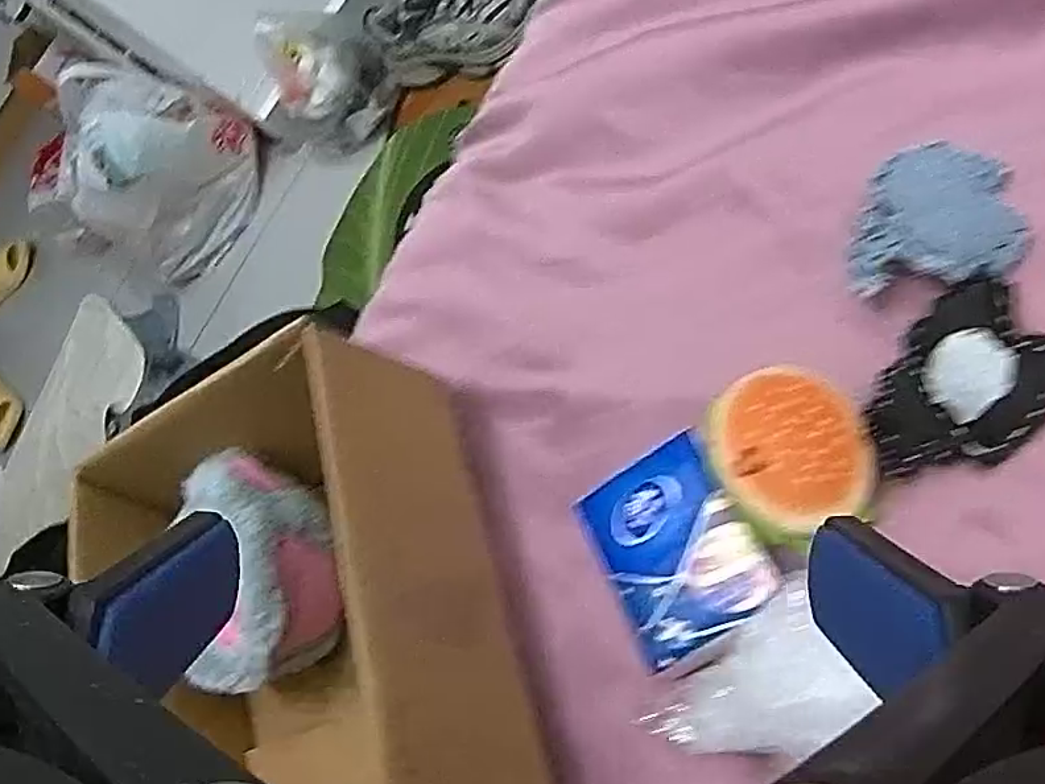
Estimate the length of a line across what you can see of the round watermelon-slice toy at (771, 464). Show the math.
Real size ≈ 4.9 cm
Edge pixels: (723, 494), (857, 413)
Size in the image = √((857 − 723)² + (494 − 413)²) = 157 px
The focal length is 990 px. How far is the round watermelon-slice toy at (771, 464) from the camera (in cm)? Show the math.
Distance = focal length × real size / size in the image = 990 × 4.9 / 157 = 30.9 cm
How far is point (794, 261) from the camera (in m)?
0.339
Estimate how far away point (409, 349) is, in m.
0.435
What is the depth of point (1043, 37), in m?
0.308
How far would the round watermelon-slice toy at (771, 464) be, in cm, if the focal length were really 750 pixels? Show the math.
Distance = focal length × real size / size in the image = 750 × 4.9 / 157 = 23.4 cm
